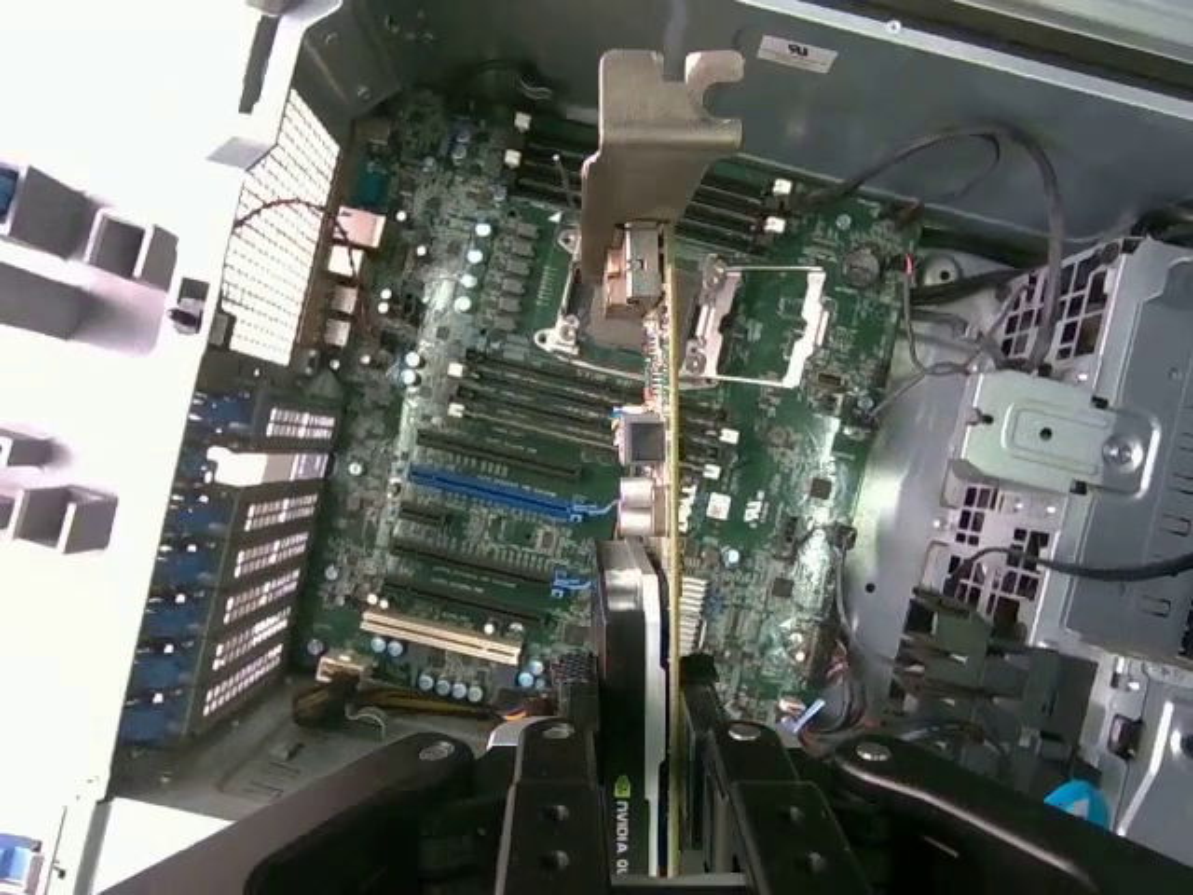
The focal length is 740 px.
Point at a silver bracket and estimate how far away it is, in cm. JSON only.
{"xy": [1037, 433], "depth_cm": 32.9}
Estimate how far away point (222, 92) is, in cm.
26.5
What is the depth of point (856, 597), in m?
0.420
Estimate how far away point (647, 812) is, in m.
0.132
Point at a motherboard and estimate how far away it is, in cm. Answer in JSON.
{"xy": [481, 373], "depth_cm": 39.6}
